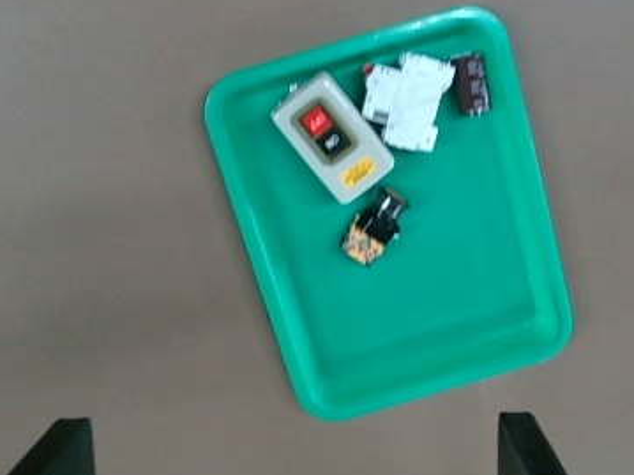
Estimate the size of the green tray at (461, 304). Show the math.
Real size ≈ 32.9 cm
Edge pixels: (346, 41), (445, 387)
Apparent size = √((445 − 346)² + (387 − 41)²) = 360 px
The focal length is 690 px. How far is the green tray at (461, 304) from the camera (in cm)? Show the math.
Distance from the camera = focal length × real size / apparent size = 690 × 32.9 / 360 = 63.1 cm
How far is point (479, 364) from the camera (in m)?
0.638
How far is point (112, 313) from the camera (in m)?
0.625
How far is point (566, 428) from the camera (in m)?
0.680
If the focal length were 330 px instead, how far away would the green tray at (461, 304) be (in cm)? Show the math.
Distance from the camera = focal length × real size / apparent size = 330 × 32.9 / 360 = 30.2 cm
